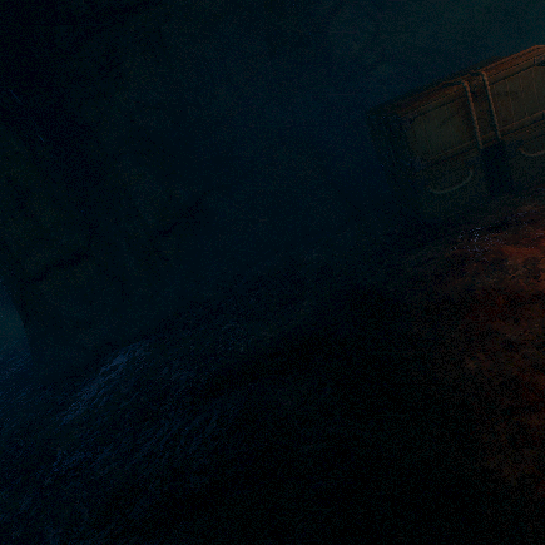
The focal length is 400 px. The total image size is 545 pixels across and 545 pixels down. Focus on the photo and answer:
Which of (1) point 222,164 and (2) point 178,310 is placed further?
(1) point 222,164

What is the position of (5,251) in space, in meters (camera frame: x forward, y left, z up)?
(6.00, 3.87, 0.31)

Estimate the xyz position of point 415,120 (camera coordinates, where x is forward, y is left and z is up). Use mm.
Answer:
(5344, -1931, 2038)

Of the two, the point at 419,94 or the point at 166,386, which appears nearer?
the point at 166,386

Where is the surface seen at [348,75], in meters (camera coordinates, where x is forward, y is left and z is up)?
(9.17, -1.77, 4.50)

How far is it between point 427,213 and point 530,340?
2.97m

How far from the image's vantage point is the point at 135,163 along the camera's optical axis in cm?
708

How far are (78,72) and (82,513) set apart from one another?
6.15 metres

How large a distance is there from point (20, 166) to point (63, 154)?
130 cm

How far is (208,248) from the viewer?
8.15m

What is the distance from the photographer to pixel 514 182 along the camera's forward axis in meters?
5.56

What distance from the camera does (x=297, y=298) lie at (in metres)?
5.64

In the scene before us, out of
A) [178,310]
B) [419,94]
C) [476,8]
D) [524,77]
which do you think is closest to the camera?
[524,77]

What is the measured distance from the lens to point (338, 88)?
9394 mm

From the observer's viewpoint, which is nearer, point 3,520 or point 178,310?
point 3,520

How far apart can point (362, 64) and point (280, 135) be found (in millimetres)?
2410

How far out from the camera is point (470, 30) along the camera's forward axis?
25.7 ft

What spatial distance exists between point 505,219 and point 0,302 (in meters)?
10.2

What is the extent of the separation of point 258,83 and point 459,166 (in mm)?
4939

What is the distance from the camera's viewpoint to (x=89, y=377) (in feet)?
20.6

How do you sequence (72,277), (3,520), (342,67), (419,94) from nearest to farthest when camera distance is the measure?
(3,520) → (419,94) → (72,277) → (342,67)

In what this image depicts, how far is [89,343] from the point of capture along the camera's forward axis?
6600mm

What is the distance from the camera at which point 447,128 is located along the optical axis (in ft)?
17.6
